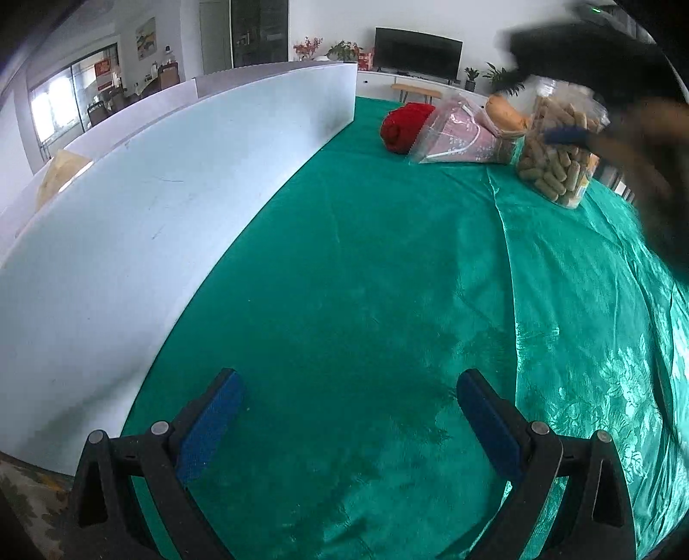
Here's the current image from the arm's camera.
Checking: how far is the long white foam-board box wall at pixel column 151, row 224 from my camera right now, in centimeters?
Close to 9.3 centimeters.
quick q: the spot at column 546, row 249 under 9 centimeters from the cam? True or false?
False
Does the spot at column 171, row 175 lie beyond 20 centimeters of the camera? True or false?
False
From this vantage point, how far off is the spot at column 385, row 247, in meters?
Its depth is about 0.167 meters.
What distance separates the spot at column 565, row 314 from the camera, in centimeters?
Close to 14.2 centimeters.
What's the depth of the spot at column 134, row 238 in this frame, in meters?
Estimated at 0.086 meters.
